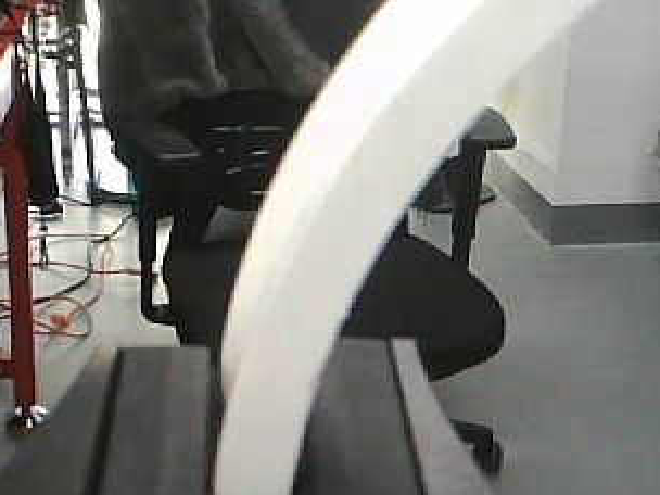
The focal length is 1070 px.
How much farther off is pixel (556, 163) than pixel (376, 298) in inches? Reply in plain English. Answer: The difference in camera distance, pixel (556, 163) minus pixel (376, 298), is 48.0 inches.
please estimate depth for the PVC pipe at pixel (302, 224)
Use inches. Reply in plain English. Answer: Along the camera's viewing axis, the PVC pipe at pixel (302, 224) is 3.3 inches out.
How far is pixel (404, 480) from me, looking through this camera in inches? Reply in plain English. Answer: From where the picture was taken, pixel (404, 480) is about 3.5 inches away.
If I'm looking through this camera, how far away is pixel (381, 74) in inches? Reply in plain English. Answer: Pixel (381, 74) appears at a camera distance of 3.3 inches.
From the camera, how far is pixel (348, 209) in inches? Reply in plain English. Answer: Along the camera's viewing axis, pixel (348, 209) is 3.3 inches out.
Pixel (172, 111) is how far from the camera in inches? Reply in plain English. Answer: The distance from the camera to pixel (172, 111) is 71.9 inches.
